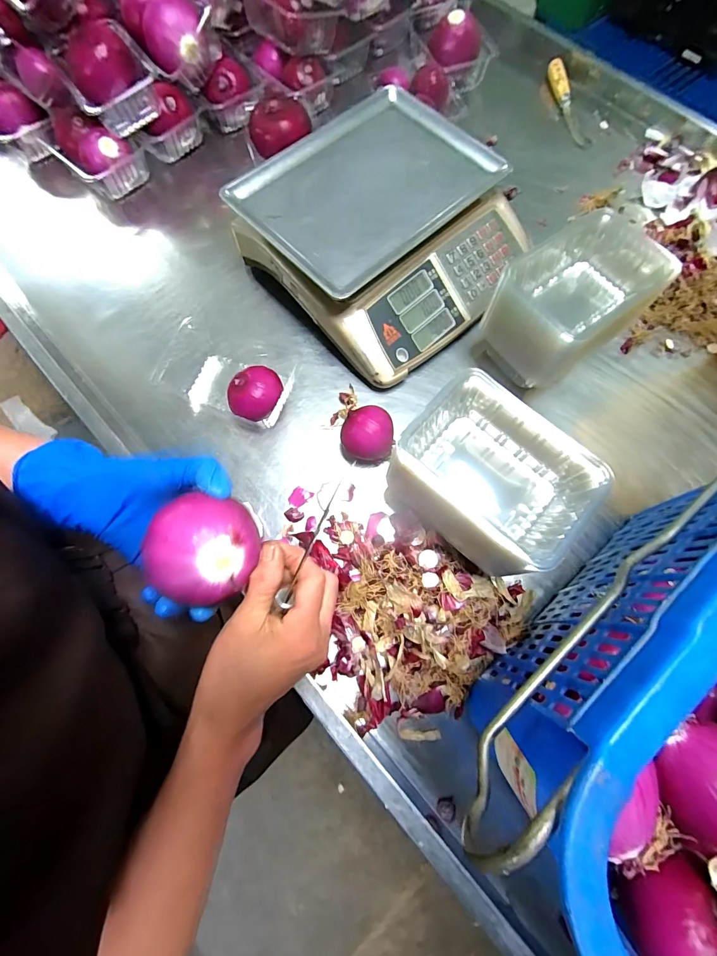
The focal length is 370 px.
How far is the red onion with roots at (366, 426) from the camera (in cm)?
49.2
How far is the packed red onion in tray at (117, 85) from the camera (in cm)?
55.5
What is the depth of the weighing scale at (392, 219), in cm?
54.2
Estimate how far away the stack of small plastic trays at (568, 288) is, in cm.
50.3
